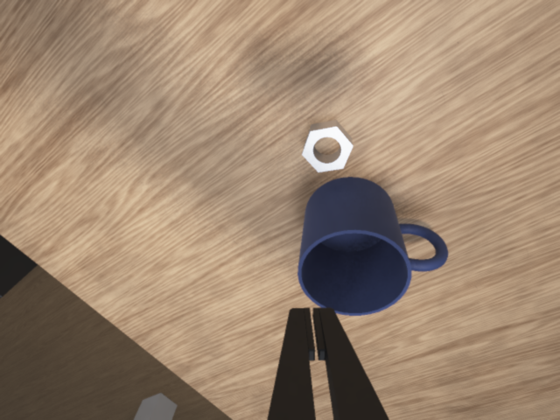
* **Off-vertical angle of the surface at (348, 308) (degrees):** 1 deg
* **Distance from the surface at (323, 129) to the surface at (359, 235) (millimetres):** 126 mm
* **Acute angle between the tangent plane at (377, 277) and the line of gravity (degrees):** 0 deg
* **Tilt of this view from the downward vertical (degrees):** 32 deg
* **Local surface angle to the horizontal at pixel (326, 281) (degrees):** 90 deg
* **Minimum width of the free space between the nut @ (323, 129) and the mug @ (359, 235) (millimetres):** 18 mm
